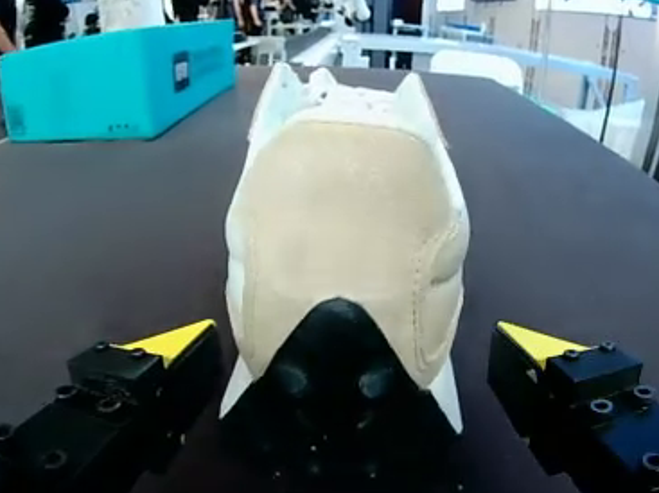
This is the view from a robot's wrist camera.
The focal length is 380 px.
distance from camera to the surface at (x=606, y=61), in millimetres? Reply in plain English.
It's 2655 mm away.
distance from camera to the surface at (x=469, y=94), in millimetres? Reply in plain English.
It's 701 mm away.
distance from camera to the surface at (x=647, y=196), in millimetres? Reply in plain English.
It's 315 mm away.
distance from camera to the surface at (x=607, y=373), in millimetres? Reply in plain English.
It's 62 mm away.
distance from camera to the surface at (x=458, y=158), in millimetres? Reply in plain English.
It's 391 mm away.
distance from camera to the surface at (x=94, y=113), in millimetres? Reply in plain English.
It's 405 mm away.
